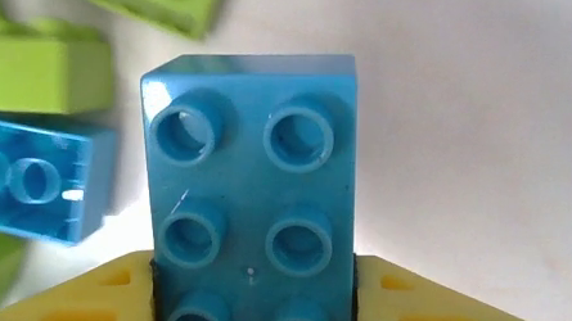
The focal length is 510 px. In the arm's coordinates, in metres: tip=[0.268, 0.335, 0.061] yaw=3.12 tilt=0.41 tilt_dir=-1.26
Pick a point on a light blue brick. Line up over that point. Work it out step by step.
Light blue brick: at (252, 206)
Spot straight below the gripper: (256, 283)
Offset right in the picture ≈ 0.003 m
Offset up in the picture ≈ 0.020 m
Picture right, in the arm's axes = (cos(yaw), sin(yaw)) = (cos(3.12), sin(3.12)) = (-1.000, 0.022)
Picture up, in the arm's axes = (-sin(yaw), cos(yaw)) = (-0.022, -1.000)
Move = offset right × picture right + offset up × picture up = 0.003 × (-1.000, 0.022) + 0.020 × (-0.022, -1.000) = (-0.003, -0.020) m
Goal = tip + move = (0.268, 0.335) + (-0.003, -0.020) = (0.265, 0.315) m
Length of the move = √((-0.003)² + (-0.020)²) = 0.02022 m
Lined up before the move (within 0.02 m)? 0.02022 ≥ 0.02, so no
